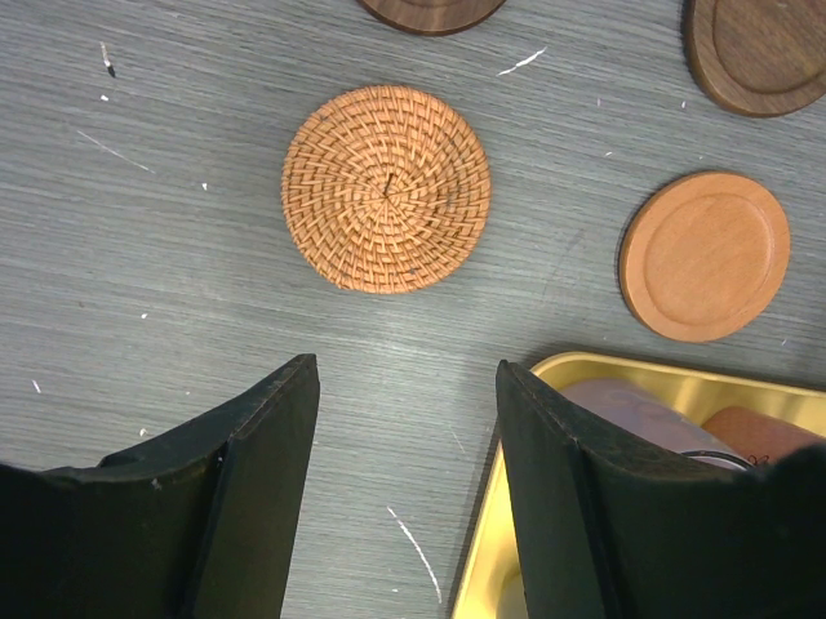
The arm's lateral step to align the jaws with the dark brown coaster seen at (755,52) is 16.2 cm to the right.
The dark brown coaster seen at (755,52) lies ahead of the gripper tips, along the gripper axis, by 16.2 cm.
